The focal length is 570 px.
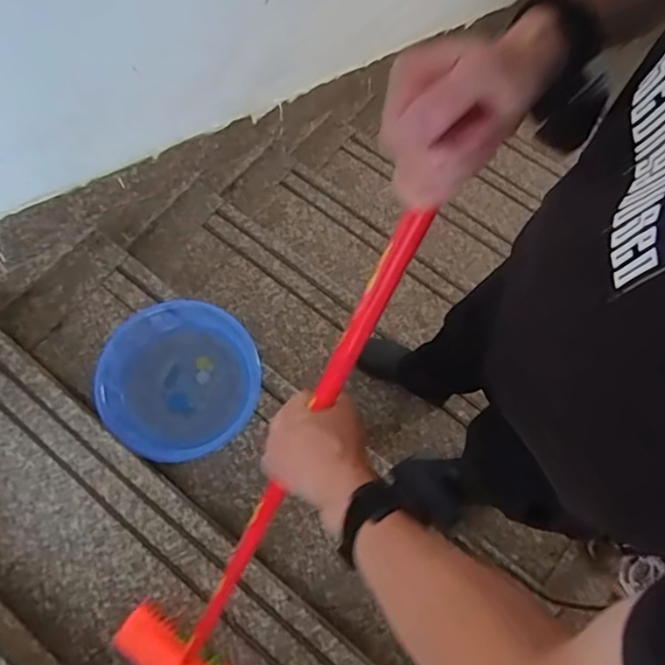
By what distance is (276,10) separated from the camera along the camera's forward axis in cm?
140.1

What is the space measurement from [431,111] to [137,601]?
0.950 metres

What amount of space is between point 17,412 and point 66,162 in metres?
0.501

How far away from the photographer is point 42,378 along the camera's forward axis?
1090 millimetres

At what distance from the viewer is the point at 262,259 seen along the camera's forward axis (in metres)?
1.478

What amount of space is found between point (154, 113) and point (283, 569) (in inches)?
39.11

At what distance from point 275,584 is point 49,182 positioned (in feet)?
2.919

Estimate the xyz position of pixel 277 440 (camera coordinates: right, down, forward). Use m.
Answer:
(-0.049, 0.098, 0.515)

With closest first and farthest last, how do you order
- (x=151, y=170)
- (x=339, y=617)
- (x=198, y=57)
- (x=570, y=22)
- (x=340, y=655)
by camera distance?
(x=570, y=22)
(x=340, y=655)
(x=339, y=617)
(x=198, y=57)
(x=151, y=170)

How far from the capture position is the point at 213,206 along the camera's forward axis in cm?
149.1

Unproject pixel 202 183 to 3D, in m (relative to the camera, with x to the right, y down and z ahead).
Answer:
(-0.357, -0.410, 1.562)

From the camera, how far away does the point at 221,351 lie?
1233 mm

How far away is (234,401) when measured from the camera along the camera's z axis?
1178 mm

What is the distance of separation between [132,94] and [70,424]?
0.661 metres

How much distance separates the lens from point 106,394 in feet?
3.549

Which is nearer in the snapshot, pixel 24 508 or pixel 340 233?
pixel 24 508

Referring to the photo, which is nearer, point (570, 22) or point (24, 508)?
point (570, 22)

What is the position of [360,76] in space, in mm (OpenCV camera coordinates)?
(97, -896, 1982)

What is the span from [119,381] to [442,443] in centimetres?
72.8

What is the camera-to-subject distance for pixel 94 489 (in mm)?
1018

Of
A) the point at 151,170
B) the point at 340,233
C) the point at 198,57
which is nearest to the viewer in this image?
the point at 198,57

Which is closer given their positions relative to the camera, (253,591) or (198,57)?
(253,591)

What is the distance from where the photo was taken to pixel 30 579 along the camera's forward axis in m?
0.975
